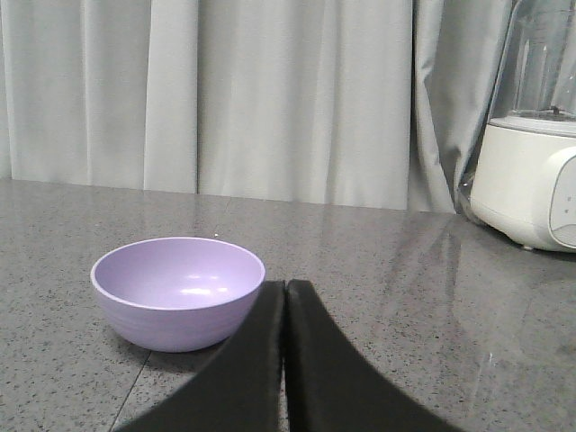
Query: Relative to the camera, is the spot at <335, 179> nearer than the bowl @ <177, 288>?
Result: No
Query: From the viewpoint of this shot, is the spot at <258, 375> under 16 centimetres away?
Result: Yes
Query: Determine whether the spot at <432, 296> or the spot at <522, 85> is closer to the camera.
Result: The spot at <432, 296>, it seems.
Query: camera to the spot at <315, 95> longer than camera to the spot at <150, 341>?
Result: Yes
